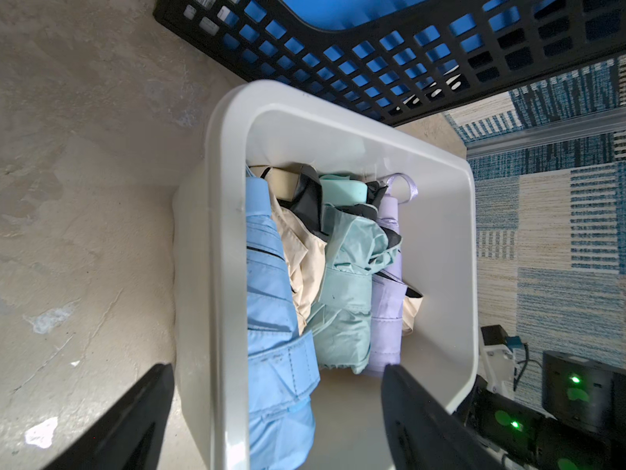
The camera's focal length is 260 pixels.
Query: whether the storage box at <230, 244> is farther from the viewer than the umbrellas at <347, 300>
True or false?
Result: False
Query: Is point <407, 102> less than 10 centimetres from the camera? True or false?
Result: False
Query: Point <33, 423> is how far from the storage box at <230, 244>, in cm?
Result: 19.3
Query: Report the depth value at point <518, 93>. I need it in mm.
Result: 606
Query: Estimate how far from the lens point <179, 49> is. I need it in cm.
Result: 21.7
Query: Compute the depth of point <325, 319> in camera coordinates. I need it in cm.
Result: 22.9
